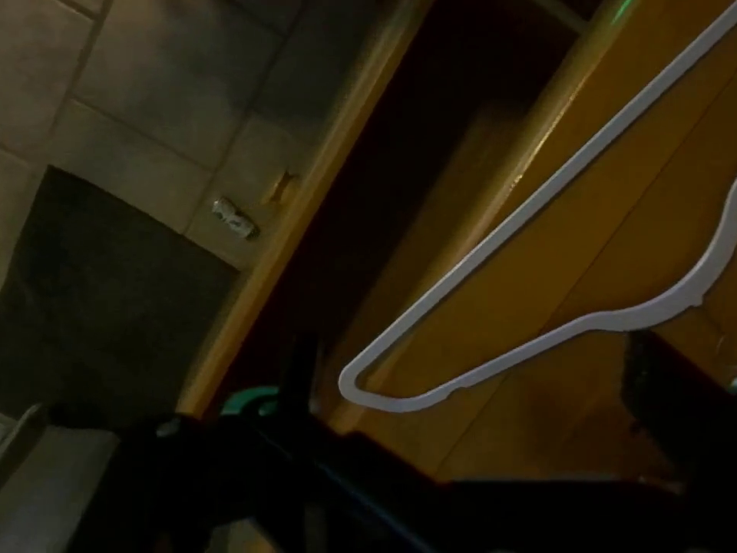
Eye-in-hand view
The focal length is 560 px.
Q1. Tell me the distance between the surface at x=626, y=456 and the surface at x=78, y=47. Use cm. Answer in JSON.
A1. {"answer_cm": 120.4}

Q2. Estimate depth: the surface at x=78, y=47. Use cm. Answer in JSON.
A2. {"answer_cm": 113.4}

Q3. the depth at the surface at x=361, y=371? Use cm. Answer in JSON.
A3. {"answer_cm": 40.2}

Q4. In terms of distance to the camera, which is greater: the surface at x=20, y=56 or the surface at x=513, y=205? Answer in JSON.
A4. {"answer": "surface at x=20, y=56"}

